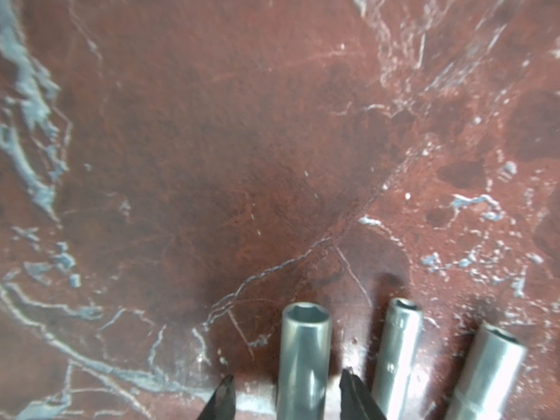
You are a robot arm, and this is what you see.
**Are my fingertips within 25 millimetres of the socket near (303,395)? Return a boolean.**
true

